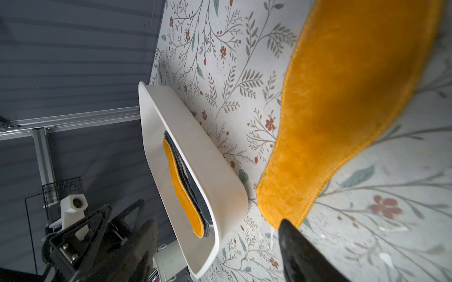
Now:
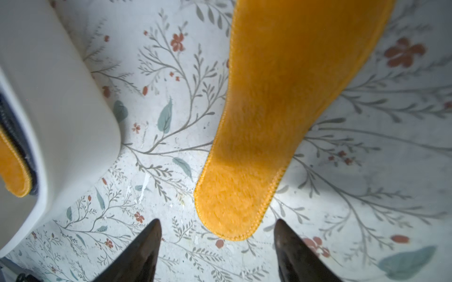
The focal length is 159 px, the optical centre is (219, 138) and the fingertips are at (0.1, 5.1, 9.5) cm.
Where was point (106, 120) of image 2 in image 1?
[237, 185]
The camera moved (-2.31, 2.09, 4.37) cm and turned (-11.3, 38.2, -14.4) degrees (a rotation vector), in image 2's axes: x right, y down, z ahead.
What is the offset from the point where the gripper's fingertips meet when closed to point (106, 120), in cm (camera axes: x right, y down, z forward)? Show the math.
Match in image 1: (237, 185)
Lens distortion: small, but non-square pixels can throw off triangulation
Depth ≈ 14.8 cm
Right of the camera = (x − centre x) × depth / focal length = (106 − 219) × 14.8 / 159 = -10.5 cm
Down from the camera = (y − centre y) × depth / focal length = (120 − 138) × 14.8 / 159 = -1.7 cm
Offset = (right, down, depth) − fingertips = (-10.5, -1.7, 14.8) − (0.1, 5.1, 9.5) = (-10.6, -6.8, 5.3) cm
If I closed now, would that point be between the fingertips? no
